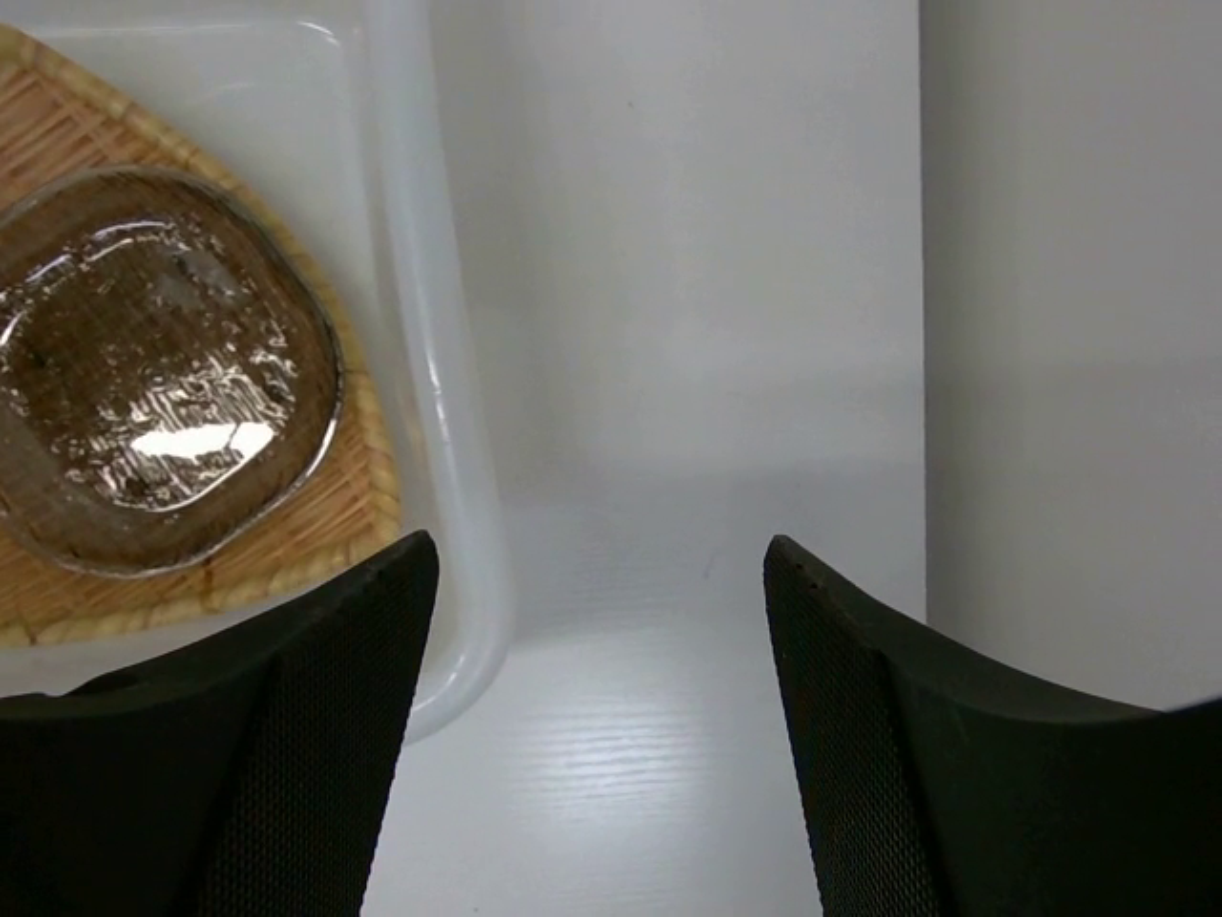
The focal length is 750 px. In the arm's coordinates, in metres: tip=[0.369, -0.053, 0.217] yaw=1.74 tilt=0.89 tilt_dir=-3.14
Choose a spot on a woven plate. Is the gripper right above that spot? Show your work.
Woven plate: at (65, 123)
Spot straight below the gripper: (532, 497)
Offset right in the image ~ -0.178 m
Offset up in the image ~ 0.144 m
Image right, in the arm's axes = (cos(yaw), sin(yaw)) = (cos(1.74), sin(1.74)) = (-0.168, 0.986)
Image up, in the arm's axes = (-sin(yaw), cos(yaw)) = (-0.986, -0.168)
Move = offset right * image right + offset up * image up = -0.178 * (-0.168, 0.986) + 0.144 * (-0.986, -0.168) = (-0.112, -0.200) m
Goal = tip + move = (0.369, -0.053) + (-0.112, -0.200) = (0.257, -0.253) m
Distance to move = sqrt((-0.112)**2 + (-0.200)**2) = 0.229 m
Lined up (within 0.02 m)? 0.229 >= 0.02, so no
